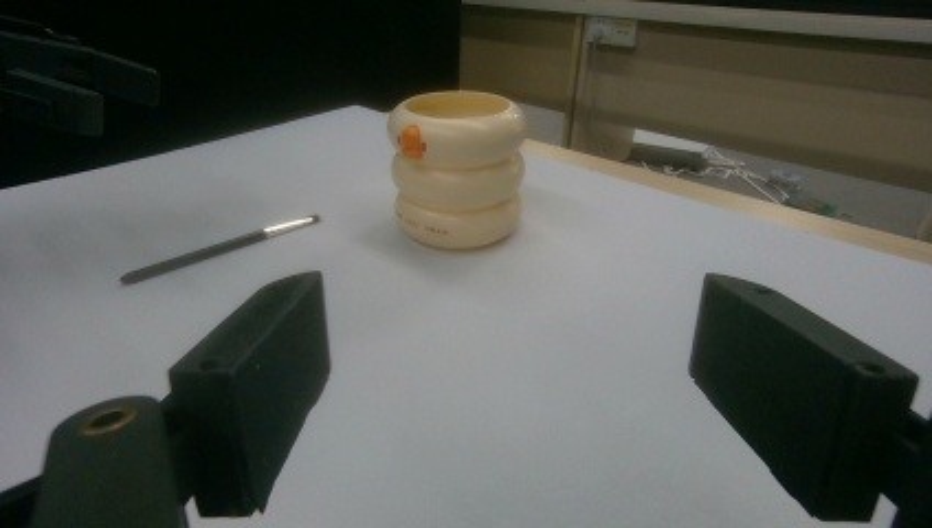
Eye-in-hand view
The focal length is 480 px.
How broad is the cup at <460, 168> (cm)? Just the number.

9.5

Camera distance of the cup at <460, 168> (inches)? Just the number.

12.9

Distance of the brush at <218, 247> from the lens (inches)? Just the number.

14.6

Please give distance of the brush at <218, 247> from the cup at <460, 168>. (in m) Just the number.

0.200

